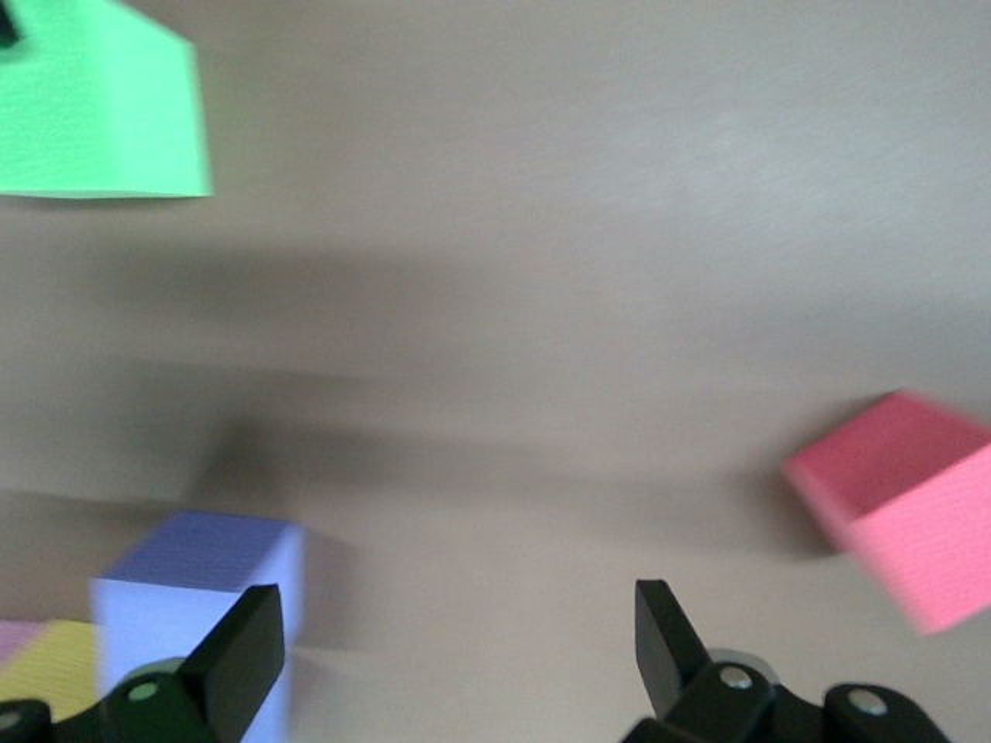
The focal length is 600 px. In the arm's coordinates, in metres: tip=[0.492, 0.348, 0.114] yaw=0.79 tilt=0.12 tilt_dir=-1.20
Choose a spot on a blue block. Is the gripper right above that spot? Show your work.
Blue block: at (171, 588)
Spot straight below the gripper: (485, 445)
Error right in the image ~ -0.116 m
Error up in the image ~ -0.033 m
Image right, in the arm's axes = (cos(yaw), sin(yaw)) = (cos(0.79), sin(0.79)) = (0.704, 0.710)
Image up, in the arm's axes = (-sin(yaw), cos(yaw)) = (-0.710, 0.704)
Move = error right * image right + error up * image up = -0.116 * (0.704, 0.710) + (-0.033) * (-0.710, 0.704) = (-0.058, -0.106) m
Target = tip + move = (0.492, 0.348) + (-0.058, -0.106) = (0.434, 0.242) m
Distance to move = sqrt((-0.058)**2 + (-0.106)**2) = 0.121 m
Lined up (within 0.02 m)? 0.121 >= 0.02, so no
